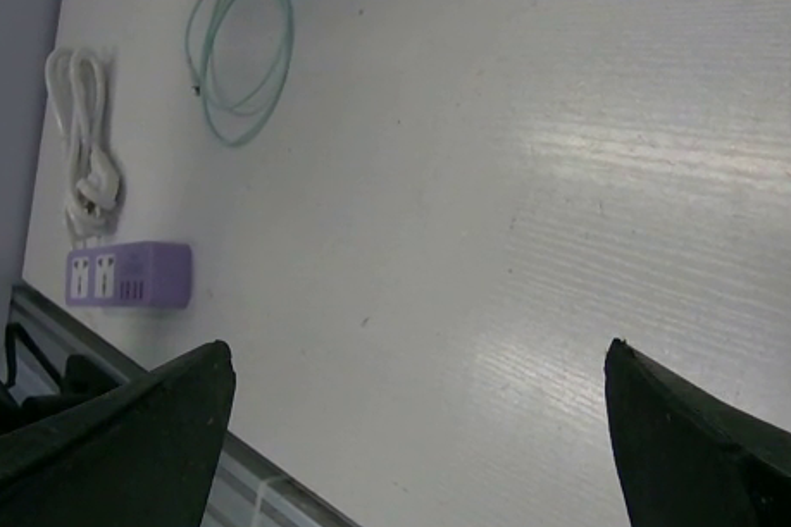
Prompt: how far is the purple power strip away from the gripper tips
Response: 41.0 cm

